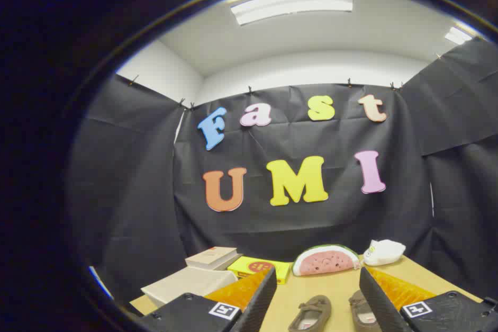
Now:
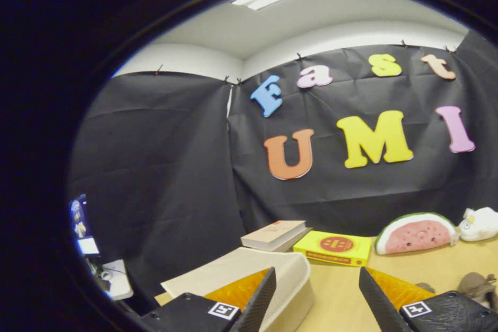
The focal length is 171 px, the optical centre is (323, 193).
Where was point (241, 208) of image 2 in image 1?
[181, 234]
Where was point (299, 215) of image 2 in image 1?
[231, 243]
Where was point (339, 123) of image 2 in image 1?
[268, 165]
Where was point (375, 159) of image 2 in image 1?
[296, 199]
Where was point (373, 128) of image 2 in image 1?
[296, 172]
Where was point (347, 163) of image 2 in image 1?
[272, 201]
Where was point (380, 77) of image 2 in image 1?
[313, 121]
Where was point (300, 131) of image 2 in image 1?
[235, 169]
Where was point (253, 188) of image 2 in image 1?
[193, 216]
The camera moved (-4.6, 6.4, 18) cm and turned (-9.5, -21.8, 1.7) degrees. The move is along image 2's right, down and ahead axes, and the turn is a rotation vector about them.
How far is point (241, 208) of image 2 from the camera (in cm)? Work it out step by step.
Match in image 1: (181, 234)
Lens distortion: too large to triangulate
Depth ≈ 110.2 cm
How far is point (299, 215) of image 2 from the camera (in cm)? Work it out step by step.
Match in image 1: (231, 243)
Lens distortion: too large to triangulate
Depth ≈ 98.6 cm
